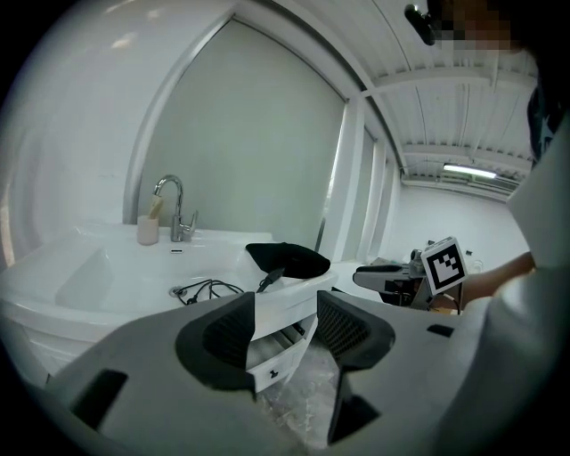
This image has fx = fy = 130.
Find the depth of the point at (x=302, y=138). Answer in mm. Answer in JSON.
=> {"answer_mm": 998}
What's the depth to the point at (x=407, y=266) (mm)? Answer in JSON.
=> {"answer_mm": 198}
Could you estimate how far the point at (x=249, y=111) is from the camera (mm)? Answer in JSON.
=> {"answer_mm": 700}
